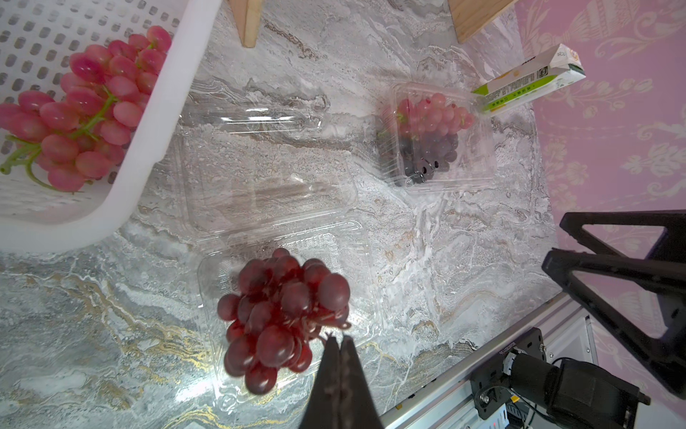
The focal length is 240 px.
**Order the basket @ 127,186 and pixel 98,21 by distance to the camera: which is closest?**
basket @ 127,186

